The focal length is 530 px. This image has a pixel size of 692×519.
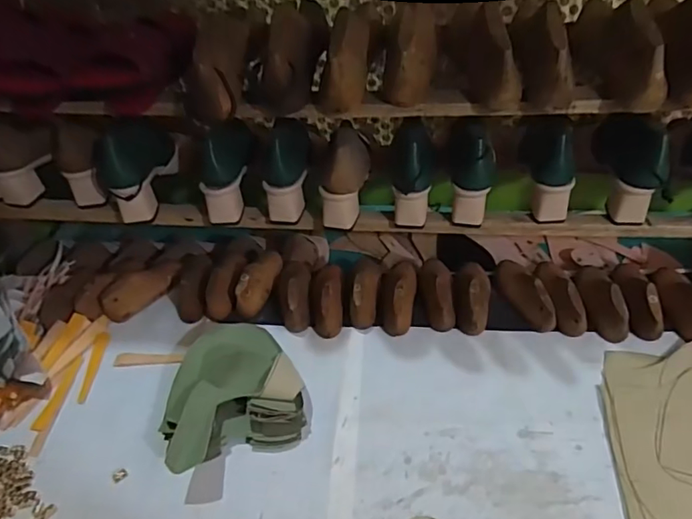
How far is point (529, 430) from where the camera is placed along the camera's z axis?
634 mm

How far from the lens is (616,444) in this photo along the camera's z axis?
1.987 feet

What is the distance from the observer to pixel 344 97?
2.032ft

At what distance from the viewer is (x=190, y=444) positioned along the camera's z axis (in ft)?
1.992

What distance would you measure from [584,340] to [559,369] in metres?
0.069

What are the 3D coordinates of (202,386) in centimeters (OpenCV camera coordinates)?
(-18.1, 16.1, 66.7)

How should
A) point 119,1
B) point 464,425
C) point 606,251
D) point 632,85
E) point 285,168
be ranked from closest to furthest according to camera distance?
point 632,85, point 464,425, point 285,168, point 119,1, point 606,251

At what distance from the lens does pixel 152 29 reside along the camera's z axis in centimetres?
69.4

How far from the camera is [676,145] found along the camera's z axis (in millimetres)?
776

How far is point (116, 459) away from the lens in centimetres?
66.4

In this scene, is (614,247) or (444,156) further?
(614,247)

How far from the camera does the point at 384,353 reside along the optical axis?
738mm

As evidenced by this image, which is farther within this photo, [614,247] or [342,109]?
[614,247]

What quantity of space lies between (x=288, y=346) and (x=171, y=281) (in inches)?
9.62

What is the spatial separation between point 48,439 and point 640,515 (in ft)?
2.402

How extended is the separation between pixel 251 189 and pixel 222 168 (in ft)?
0.402

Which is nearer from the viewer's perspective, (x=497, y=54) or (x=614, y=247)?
(x=497, y=54)

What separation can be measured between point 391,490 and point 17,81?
2.273ft

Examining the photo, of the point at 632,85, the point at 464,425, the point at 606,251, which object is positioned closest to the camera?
the point at 632,85

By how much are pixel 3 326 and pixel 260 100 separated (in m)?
0.456

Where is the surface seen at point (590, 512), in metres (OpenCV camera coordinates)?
(0.273, 0.282, 0.562)

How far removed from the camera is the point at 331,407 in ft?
2.250

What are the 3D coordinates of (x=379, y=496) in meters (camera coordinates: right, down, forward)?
(0.039, 0.277, 0.601)
